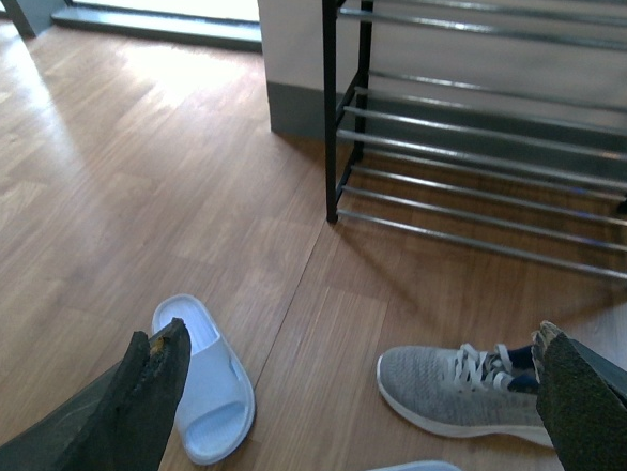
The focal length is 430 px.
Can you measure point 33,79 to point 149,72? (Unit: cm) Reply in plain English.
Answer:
Roughly 32.9 cm.
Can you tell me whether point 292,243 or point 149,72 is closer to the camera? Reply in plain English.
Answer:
The closer one is point 292,243.
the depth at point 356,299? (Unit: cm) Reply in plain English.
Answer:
I'd say 64.5 cm.
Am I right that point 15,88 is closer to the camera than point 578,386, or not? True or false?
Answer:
False.
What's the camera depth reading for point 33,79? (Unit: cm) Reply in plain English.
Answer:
Roughly 120.7 cm from the viewpoint.
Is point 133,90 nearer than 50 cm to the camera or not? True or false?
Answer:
False.
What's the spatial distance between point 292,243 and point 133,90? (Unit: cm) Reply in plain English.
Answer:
~71.1 cm
